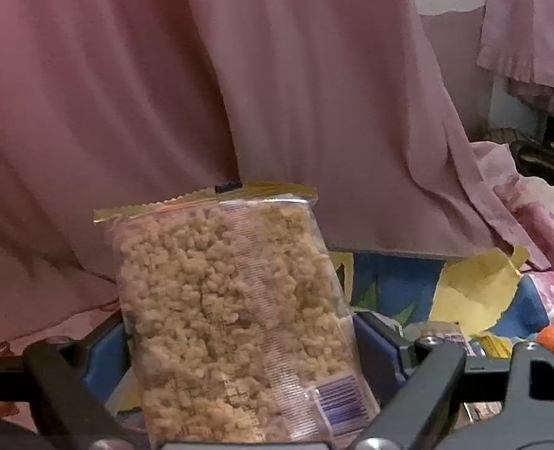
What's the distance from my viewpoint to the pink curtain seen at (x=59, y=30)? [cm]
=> 35.3
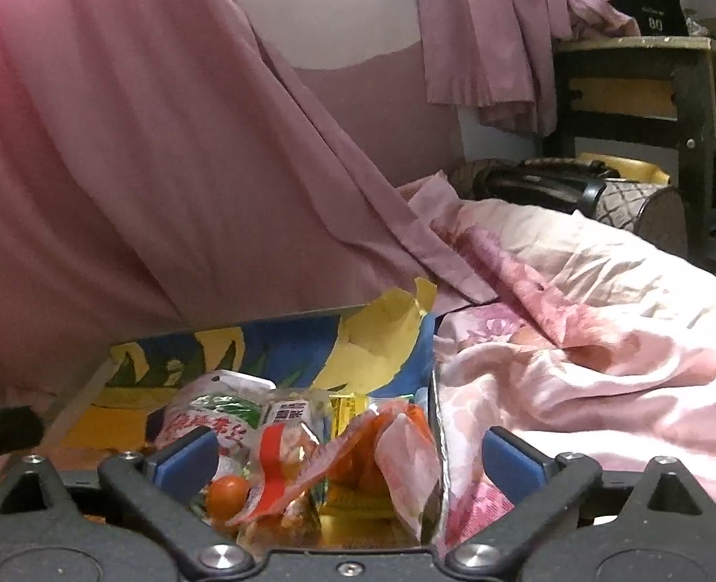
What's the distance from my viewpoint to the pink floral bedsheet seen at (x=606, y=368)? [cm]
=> 26.3
